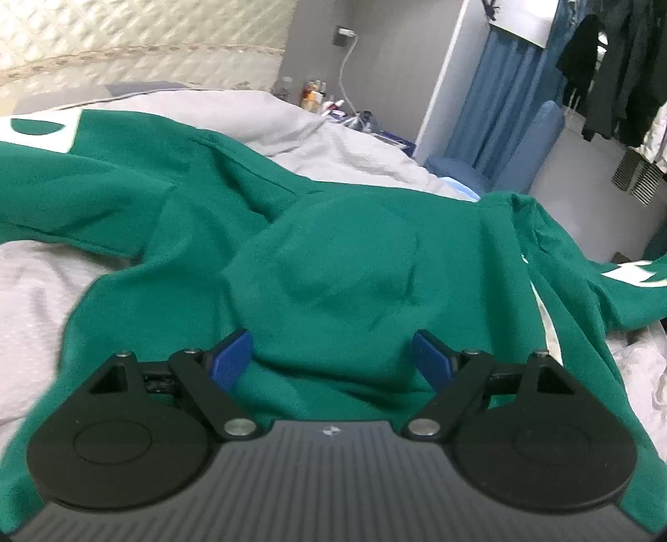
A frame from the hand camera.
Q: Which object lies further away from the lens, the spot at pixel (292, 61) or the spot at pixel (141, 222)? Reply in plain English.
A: Of the spot at pixel (292, 61) and the spot at pixel (141, 222), the camera is farther from the spot at pixel (292, 61).
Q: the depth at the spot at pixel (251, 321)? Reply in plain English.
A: The distance between the lens and the spot at pixel (251, 321) is 16 cm.
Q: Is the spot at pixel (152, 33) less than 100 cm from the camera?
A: Yep.
